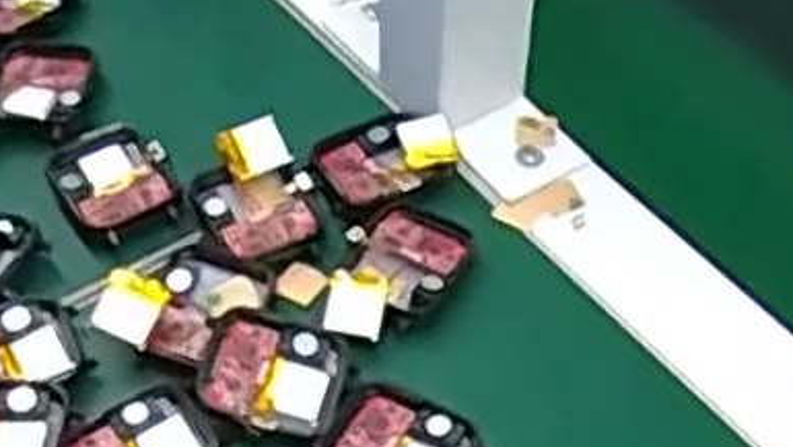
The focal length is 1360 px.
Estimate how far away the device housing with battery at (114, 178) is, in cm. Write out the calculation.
Opposite edges: (61, 210), (167, 153)
Physical size ≈ 4.1 cm
Size in the image = √((167 - 61)² + (210 - 153)²) = 120 px
Distance = focal length × physical size / size in the image = 1360 × 4.1 / 120 = 46.5 cm
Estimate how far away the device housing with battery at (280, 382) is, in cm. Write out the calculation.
Opposite edges: (205, 355), (339, 399)
Physical size ≈ 4.3 cm
Size in the image = √((339 - 205)² + (399 - 355)²) = 141 px
Distance = focal length × physical size / size in the image = 1360 × 4.3 / 141 = 41.5 cm
